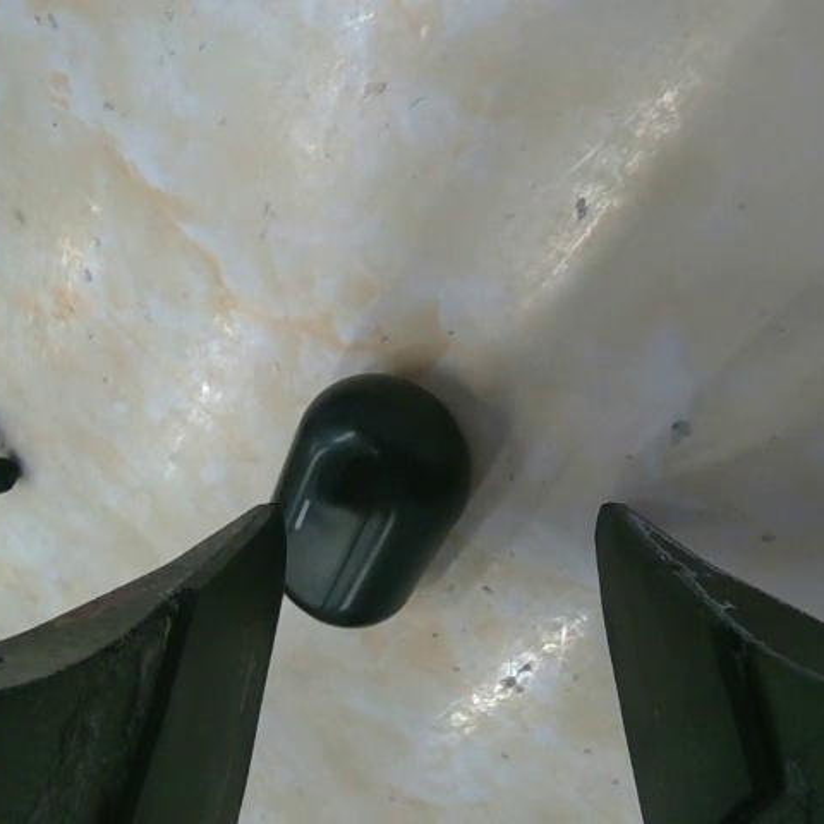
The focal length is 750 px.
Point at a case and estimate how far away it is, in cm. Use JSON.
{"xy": [373, 498], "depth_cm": 14.7}
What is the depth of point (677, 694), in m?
0.10
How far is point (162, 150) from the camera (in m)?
0.17
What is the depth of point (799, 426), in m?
0.13
